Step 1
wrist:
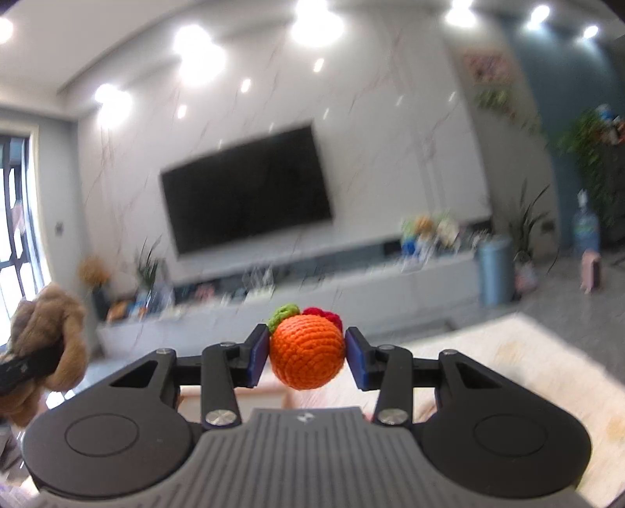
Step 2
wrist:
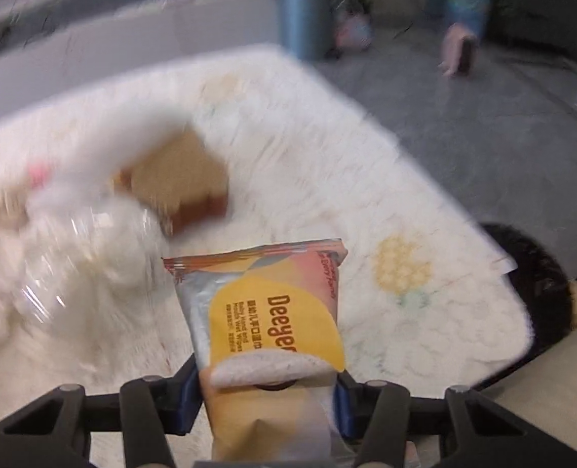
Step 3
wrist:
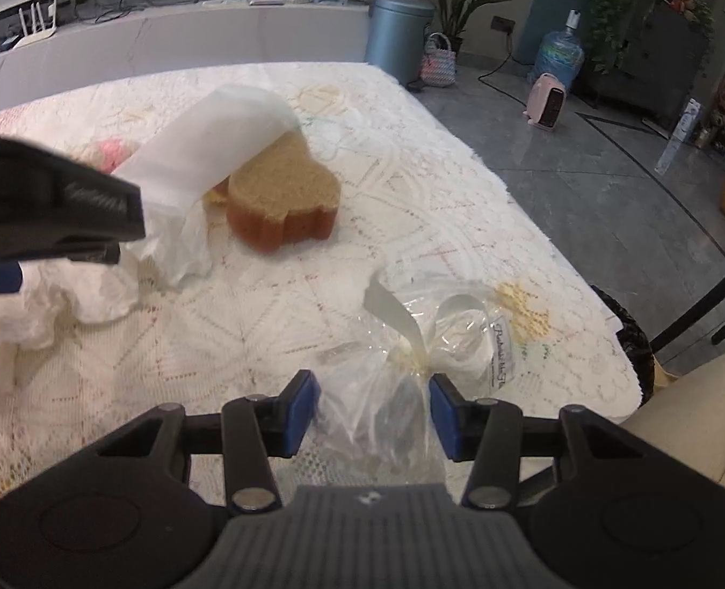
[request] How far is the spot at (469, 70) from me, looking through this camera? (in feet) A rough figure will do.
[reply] 6 feet
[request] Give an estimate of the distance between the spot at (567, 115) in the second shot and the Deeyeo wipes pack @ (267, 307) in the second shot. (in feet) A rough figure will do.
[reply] 6 feet
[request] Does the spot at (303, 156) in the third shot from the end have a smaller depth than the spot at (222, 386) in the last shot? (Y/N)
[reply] N
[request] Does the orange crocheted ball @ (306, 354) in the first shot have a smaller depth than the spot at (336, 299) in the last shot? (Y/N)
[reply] Y
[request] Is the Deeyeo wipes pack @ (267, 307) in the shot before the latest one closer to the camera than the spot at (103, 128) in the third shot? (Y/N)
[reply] Y
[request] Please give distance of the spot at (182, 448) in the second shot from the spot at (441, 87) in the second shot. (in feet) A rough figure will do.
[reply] 5 feet
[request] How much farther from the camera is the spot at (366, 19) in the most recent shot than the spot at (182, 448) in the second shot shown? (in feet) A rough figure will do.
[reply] 4 feet
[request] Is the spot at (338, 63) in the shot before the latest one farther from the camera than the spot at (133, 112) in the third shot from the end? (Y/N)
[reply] N
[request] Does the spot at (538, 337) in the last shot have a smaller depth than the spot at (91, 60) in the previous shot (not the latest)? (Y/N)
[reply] Y
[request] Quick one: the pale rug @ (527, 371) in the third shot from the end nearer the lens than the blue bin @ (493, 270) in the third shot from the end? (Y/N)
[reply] Y
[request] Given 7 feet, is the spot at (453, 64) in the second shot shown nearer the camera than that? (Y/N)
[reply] Y
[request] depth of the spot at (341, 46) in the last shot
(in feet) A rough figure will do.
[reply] 5 feet
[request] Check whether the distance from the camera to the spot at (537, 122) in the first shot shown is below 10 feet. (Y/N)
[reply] Y
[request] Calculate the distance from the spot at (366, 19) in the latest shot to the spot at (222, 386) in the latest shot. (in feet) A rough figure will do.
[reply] 6 feet
